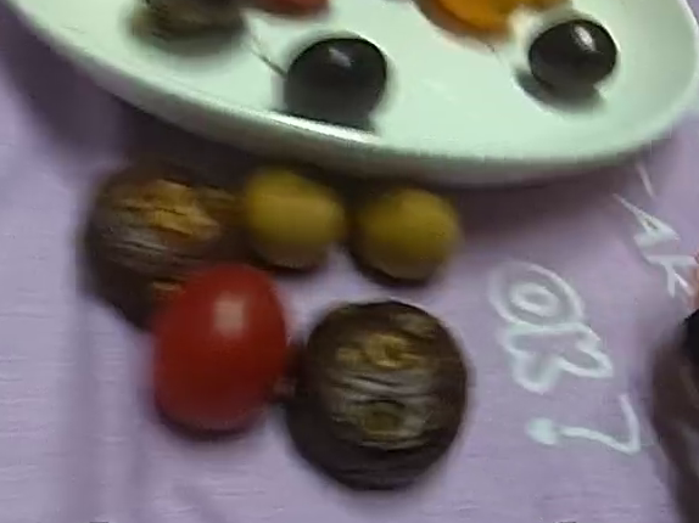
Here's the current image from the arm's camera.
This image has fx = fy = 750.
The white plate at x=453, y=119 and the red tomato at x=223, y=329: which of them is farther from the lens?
The white plate

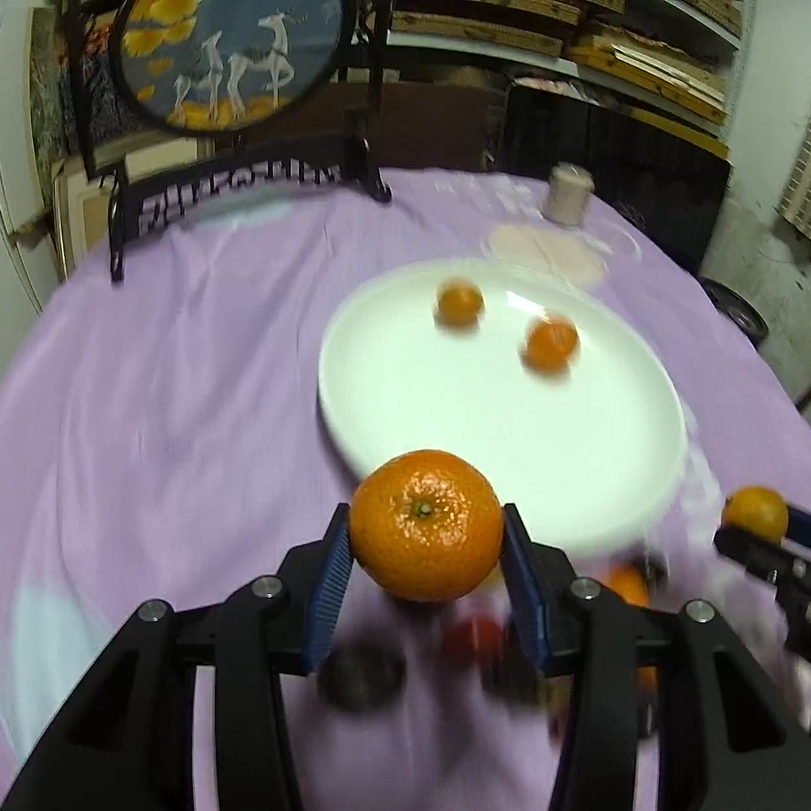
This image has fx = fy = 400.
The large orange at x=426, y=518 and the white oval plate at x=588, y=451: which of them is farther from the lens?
The white oval plate

